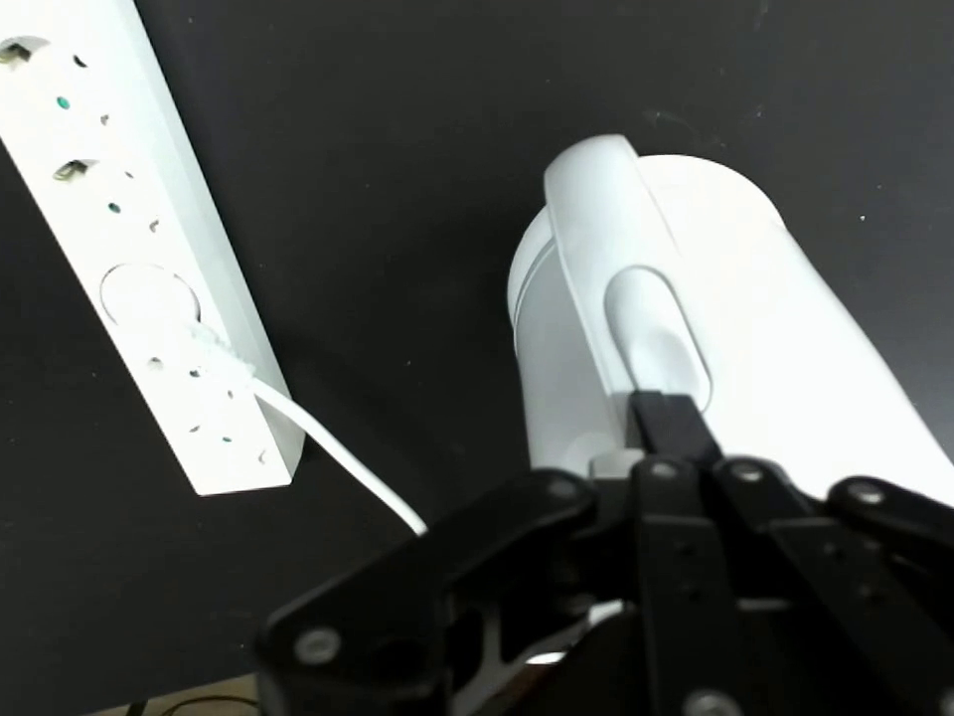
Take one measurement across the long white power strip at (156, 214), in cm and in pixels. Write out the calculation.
Real span ≈ 6.0 cm
Edge pixels: (69, 262), (206, 187)
Apparent span = √((206 - 69)² + (262 - 187)²) = 156 px
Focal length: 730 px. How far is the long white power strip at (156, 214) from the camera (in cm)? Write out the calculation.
Depth = focal length · real span / apparent span = 730 · 6.0 / 156 = 28.1 cm
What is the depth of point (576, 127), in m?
0.305
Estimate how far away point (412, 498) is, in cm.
42.9
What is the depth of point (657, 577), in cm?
9.2
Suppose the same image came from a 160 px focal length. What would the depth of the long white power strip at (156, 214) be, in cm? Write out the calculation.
Depth = focal length · real span / apparent span = 160 · 6.0 / 156 = 6.2 cm
